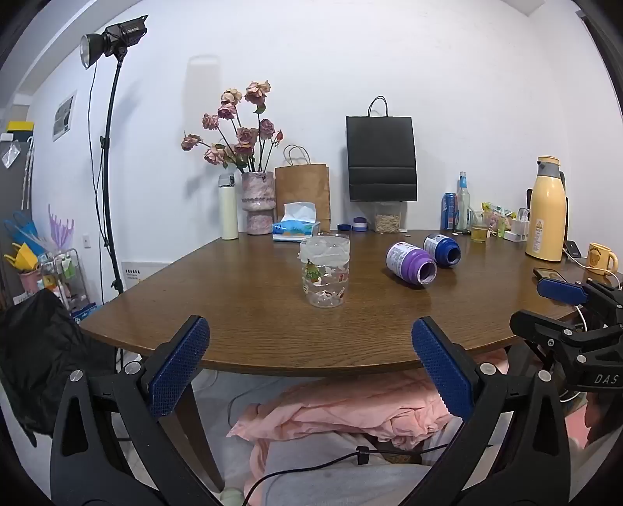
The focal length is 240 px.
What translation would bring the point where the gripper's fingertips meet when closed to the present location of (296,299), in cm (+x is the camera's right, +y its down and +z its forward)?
(-2.0, 4.5, 22.7)

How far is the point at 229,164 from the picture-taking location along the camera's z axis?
0.93 m

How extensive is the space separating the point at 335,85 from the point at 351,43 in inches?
9.96

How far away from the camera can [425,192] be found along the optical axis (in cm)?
92.5

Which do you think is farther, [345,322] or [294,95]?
[294,95]

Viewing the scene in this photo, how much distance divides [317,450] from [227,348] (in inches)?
8.01

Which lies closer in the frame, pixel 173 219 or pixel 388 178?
pixel 388 178

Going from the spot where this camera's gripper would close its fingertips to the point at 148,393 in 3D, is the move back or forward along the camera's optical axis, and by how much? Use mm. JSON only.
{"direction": "back", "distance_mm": 77}

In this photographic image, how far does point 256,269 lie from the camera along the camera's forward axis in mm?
501

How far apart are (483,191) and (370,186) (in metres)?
0.61

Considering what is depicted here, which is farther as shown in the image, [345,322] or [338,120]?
[338,120]

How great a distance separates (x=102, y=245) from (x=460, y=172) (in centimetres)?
195.8

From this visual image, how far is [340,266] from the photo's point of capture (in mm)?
311

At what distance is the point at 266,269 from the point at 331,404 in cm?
30.6

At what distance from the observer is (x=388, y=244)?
0.70 metres

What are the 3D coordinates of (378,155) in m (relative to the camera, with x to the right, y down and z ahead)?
(0.248, -0.327, 0.791)

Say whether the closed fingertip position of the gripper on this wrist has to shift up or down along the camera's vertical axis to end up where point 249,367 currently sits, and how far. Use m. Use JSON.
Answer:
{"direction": "down", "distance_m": 0.084}

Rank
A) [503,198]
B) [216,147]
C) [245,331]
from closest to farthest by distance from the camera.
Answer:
[245,331] → [216,147] → [503,198]

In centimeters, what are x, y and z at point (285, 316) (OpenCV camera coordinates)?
(-3.1, 9.2, 30.8)

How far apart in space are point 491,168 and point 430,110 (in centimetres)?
41.1

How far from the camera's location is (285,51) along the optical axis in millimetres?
804

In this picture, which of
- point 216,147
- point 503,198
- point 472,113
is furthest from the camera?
point 503,198

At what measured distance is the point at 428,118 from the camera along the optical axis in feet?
2.77

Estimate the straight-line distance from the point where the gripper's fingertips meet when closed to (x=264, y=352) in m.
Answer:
0.14

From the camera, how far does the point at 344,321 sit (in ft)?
0.96

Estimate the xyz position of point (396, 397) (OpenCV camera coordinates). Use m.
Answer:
(0.121, 0.211, 0.271)

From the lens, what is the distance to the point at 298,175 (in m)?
0.89
